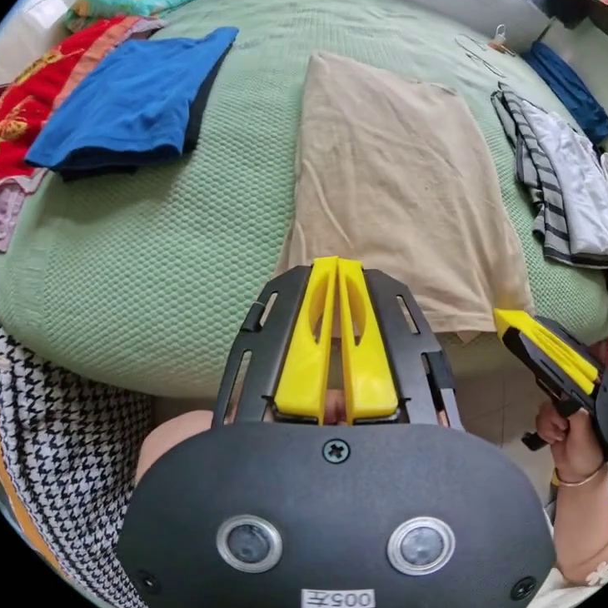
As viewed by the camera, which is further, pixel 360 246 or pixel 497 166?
pixel 497 166

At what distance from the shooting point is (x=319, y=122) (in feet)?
0.84

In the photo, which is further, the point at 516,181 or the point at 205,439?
the point at 516,181

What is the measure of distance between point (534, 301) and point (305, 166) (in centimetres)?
43.1

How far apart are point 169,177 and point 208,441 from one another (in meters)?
0.34

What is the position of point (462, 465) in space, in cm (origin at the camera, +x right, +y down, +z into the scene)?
(3.8, 4.4, 4.3)

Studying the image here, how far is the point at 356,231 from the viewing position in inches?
10.61

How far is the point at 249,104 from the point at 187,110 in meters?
0.10

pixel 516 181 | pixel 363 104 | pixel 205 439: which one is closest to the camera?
pixel 205 439

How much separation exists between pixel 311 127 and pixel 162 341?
0.34 m

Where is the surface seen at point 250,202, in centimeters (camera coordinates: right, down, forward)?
(-7.1, -12.6, 27.6)

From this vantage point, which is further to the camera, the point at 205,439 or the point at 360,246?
the point at 360,246

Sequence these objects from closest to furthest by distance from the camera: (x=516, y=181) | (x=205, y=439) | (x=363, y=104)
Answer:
(x=205, y=439), (x=363, y=104), (x=516, y=181)

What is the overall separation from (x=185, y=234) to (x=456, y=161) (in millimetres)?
441

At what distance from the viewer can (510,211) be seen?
300 millimetres

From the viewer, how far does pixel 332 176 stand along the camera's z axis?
26.7 centimetres

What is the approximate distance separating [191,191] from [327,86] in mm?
252

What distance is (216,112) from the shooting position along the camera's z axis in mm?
277

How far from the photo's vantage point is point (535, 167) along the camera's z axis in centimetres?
27.4

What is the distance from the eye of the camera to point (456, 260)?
0.27 metres

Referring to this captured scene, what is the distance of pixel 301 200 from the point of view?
266 millimetres

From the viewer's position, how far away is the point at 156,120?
223 millimetres

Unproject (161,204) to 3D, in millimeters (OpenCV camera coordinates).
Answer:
(-200, -127, 272)
